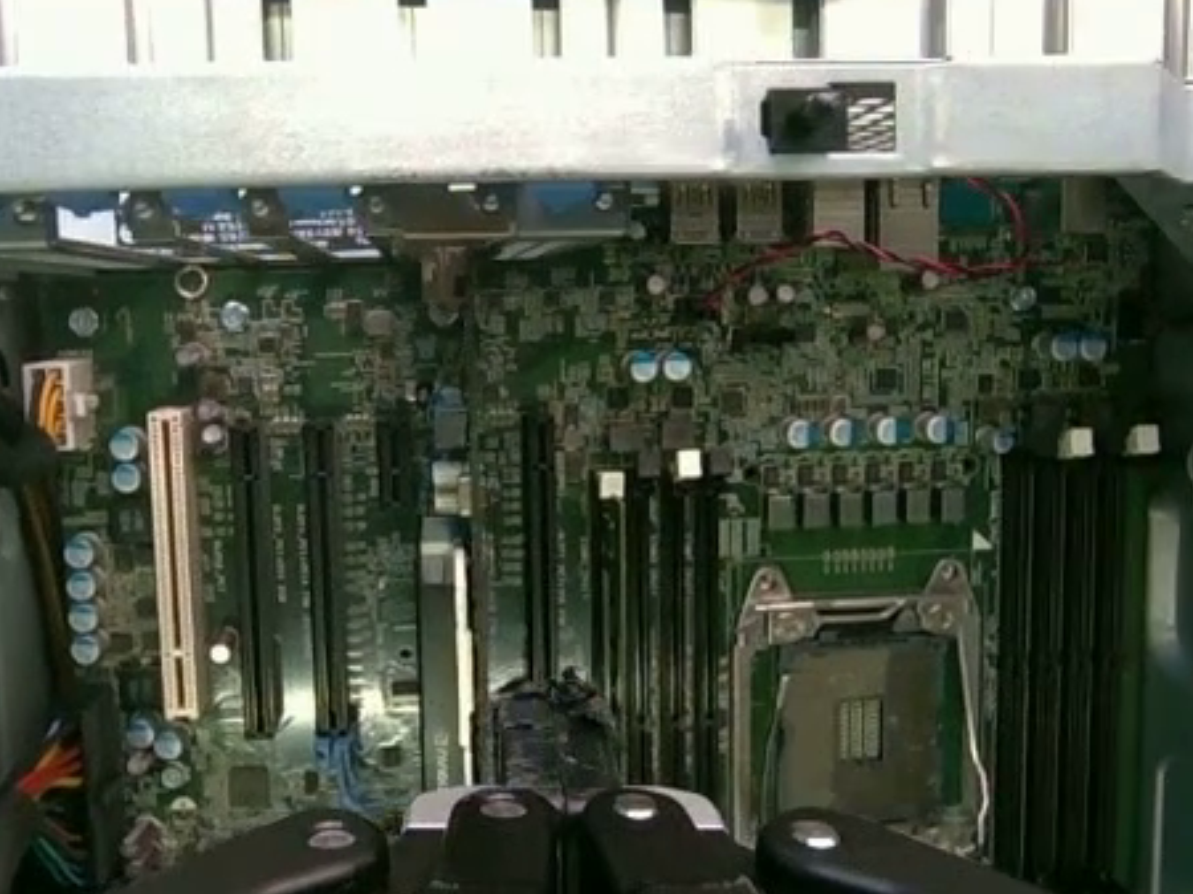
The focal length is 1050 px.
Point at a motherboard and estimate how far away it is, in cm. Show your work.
Position in the image: (664, 481)
Edges: (65, 541), (1003, 520)
Size in the image = √((1003 - 65)² + (541 - 520)²) = 938 px
Physical size ≈ 27.2 cm
Depth = focal length × physical size / size in the image = 1050 × 27.2 / 938 = 30.4 cm
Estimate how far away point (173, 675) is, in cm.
28.6
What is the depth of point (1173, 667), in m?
0.311
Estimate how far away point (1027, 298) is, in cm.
30.5
